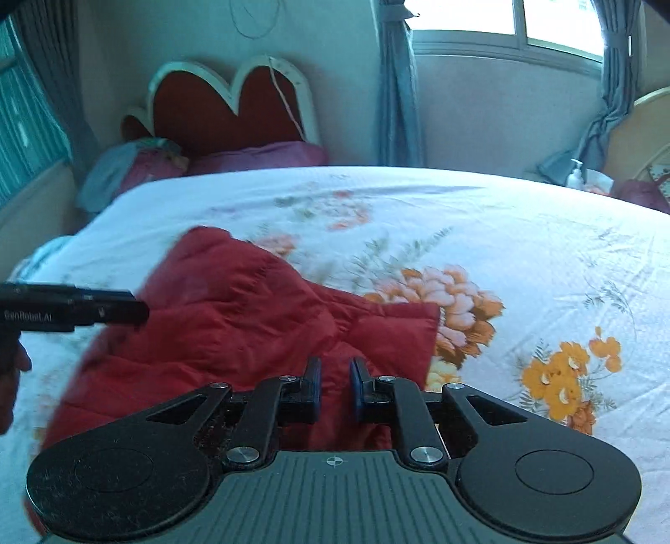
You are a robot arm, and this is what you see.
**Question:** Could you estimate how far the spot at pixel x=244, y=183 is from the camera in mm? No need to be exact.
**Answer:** 510 mm

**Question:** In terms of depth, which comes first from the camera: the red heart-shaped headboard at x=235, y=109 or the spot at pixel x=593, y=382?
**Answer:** the spot at pixel x=593, y=382

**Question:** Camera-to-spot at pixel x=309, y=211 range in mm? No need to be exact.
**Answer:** 397 mm

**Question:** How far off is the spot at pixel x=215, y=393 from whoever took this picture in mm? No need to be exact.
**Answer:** 79 mm

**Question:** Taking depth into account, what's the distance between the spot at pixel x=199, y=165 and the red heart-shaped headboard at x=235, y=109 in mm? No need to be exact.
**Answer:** 371 mm

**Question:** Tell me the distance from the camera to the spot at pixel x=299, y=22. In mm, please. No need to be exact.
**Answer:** 963 mm

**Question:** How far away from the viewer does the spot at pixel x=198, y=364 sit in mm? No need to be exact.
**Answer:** 146 mm

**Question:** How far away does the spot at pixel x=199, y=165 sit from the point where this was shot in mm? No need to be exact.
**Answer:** 1489 mm

